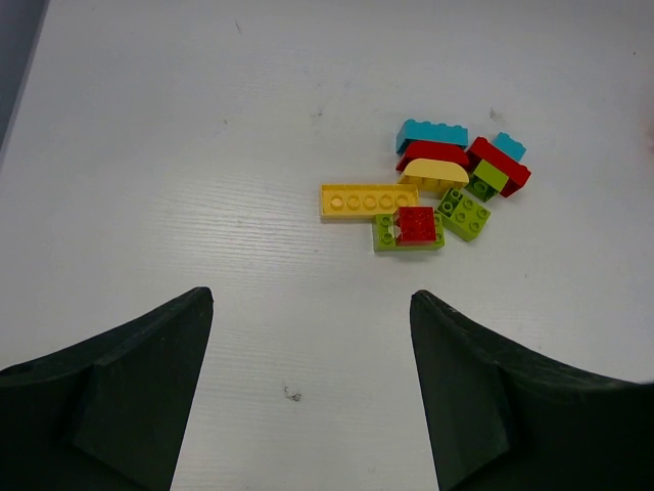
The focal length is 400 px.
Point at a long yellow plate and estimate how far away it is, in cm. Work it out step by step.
Pixel: (368, 199)
Edges: (320, 201), (418, 201)
Size in the image = 418 - 320 = 98 px
Physical size ≈ 9.5 cm
Distance from the camera = focal length · physical size / size in the image = 400 · 9.5 / 98 = 38.8 cm
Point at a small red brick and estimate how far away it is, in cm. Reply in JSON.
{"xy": [416, 225], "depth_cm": 34.7}
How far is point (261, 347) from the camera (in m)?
0.346
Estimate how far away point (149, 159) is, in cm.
37.6
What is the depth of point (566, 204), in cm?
41.2
